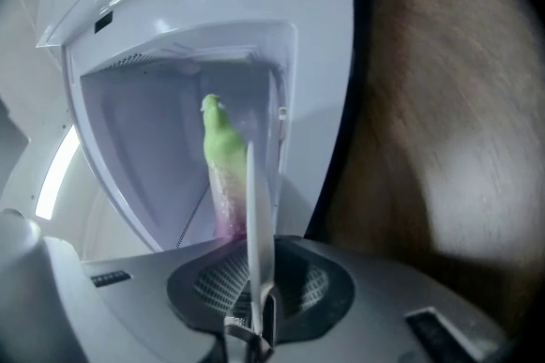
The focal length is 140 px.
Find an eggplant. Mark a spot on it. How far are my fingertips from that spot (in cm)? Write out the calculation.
Where the fingertips would meet: at (252, 230), depth ≈ 10.7 cm
Eggplant: at (223, 172), depth ≈ 10.1 cm
Ahead = object depth - fingertip depth = 10.1 - 10.7 = -0.6 cm
Right of the fingertips ≈ -2.1 cm
Down from the fingertips ≈ -4.7 cm
Distance = sqrt(ahead^2 + right^2 + down^2) = sqrt((-0.6)^2 + (-2.1)^2 + (-4.7)^2) = 5.2 cm
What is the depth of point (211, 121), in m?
0.098
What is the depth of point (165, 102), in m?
0.191
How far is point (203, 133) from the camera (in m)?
0.334
